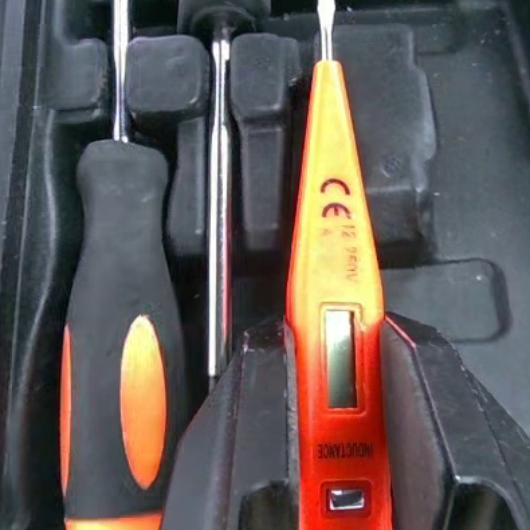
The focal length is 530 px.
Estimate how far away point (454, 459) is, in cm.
6.2
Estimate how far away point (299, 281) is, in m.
0.095
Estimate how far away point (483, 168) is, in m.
0.124
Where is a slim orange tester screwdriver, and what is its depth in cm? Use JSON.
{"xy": [333, 315], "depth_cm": 9.3}
